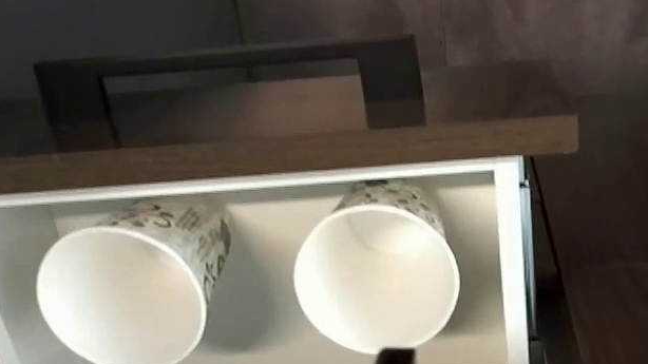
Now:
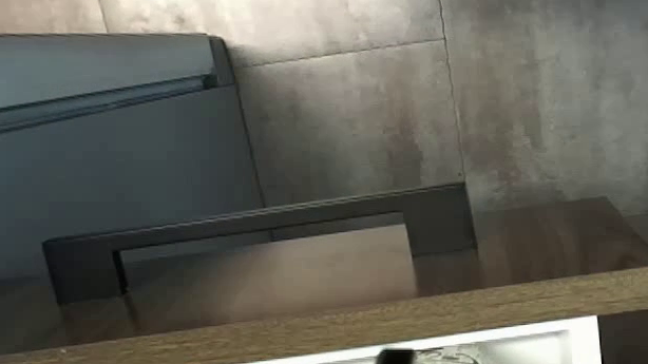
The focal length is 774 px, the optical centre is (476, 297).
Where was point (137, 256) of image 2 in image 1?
[121, 87]
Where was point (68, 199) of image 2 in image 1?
[54, 34]
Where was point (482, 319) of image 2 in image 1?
[416, 152]
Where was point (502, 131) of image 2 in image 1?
[485, 0]
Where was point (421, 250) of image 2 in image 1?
[373, 94]
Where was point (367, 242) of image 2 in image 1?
[328, 86]
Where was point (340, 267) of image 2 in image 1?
[300, 105]
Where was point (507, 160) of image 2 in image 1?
[488, 32]
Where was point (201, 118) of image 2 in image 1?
out of view
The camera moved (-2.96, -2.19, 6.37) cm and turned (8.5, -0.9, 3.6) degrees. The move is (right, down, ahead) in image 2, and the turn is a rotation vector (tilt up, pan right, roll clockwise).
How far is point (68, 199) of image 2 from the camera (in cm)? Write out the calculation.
Same point in image 1: (54, 34)
Lens distortion: small
With the camera's turn undone = (54, 34) rotated by (-8.5, 0.9, -3.6) degrees = (73, 183)
Shift in y = 183 − 199 = -16 px
Pixels from centre = 183 − 297 = -114 px
Depth = (focal length × move down − pixels from centre × move ahead) / shift = (774 × (-2.19) − (-114) × 6.37) / (-16) = (-1695.06 − (-726.18)) / (-16) = -968.88 / (-16) = 60.6 cm
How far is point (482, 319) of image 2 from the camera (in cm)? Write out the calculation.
Same point in image 1: (416, 152)
Lens distortion: small
With the camera's turn undone = (416, 152) rotated by (-8.5, 0.9, -3.6) degrees = (424, 272)
Shift in x = 424 − 482 = -58 px
Pixels from centre = 424 − 476 = -52 px
Depth = (focal length × move right − pixels from centre × move ahead) / shift = (774 × (-2.96) − (-52) × 6.37) / (-58) = (-2291.04 − (-331.24)) / (-58) = -1959.8 / (-58) = 33.8 cm
